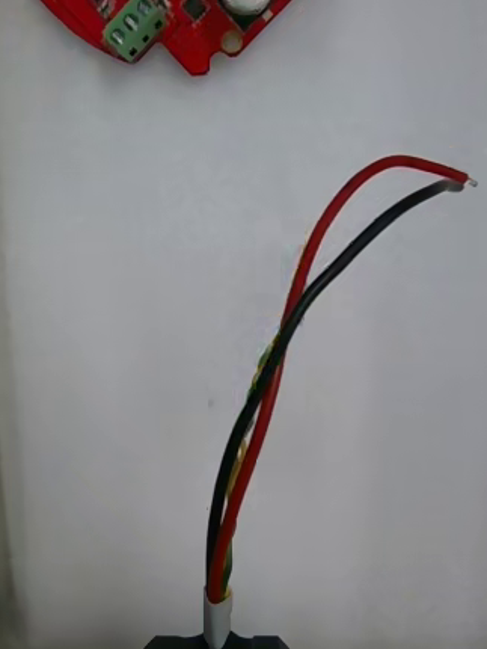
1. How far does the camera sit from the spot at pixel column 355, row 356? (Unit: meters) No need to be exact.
0.20 m.
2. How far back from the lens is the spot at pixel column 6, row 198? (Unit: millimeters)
180 mm.
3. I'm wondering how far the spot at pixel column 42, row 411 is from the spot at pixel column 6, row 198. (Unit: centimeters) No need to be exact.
7 cm.
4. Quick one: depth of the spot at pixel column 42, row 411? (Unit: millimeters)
195 mm.
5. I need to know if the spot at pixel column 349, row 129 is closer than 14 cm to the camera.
No.
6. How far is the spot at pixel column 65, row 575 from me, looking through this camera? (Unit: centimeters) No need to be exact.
21 cm.
